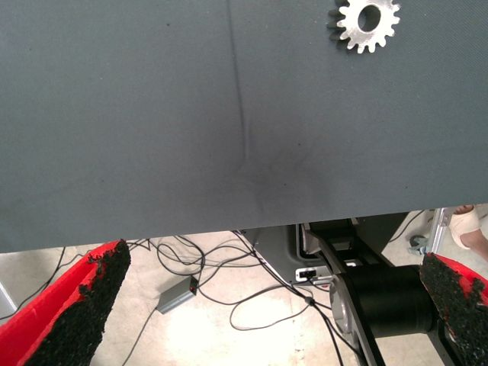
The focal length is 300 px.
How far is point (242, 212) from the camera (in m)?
0.27
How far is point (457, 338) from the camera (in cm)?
8.0
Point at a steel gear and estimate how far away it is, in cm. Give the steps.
Pixel: (361, 37)
Opposite edges: (337, 26), (392, 26)
Apparent size = 392 - 337 = 55 px
Real size ≈ 3.6 cm
Depth = focal length * real size / apparent size = 300 * 3.6 / 55 = 19.6 cm
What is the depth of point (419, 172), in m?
0.27
